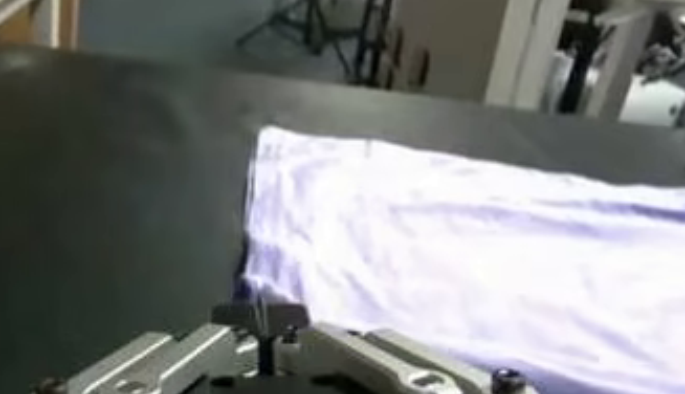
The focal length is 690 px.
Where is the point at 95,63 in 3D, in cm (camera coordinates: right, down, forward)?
(-19.8, -10.7, 52.4)

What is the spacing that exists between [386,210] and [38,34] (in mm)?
873

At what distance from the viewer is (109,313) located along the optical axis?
28.1 centimetres

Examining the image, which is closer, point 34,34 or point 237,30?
point 34,34

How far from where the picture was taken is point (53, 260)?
0.995ft

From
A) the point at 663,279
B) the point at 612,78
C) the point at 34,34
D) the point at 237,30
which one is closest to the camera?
the point at 663,279

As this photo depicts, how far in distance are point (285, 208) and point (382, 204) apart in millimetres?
59

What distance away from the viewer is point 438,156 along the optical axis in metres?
0.48

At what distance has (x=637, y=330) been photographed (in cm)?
34.8

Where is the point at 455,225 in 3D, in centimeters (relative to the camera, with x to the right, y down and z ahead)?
(6.2, 1.5, 40.4)

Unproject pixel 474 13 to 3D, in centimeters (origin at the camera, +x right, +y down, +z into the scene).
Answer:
(26.2, -37.2, 142.6)

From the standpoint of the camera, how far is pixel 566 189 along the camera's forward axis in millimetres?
473

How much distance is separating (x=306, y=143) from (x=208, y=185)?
0.09 meters

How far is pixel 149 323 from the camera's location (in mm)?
282

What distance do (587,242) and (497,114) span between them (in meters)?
0.20

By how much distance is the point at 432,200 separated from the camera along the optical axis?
16.57 inches

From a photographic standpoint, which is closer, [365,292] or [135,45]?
[365,292]

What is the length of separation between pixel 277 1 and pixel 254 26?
408 millimetres

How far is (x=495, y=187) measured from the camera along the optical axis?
0.46 metres

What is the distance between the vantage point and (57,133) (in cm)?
41.4

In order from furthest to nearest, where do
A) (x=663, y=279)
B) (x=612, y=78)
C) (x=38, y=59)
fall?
(x=612, y=78) → (x=38, y=59) → (x=663, y=279)

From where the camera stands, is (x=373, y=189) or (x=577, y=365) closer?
(x=577, y=365)

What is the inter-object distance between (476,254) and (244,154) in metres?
0.15
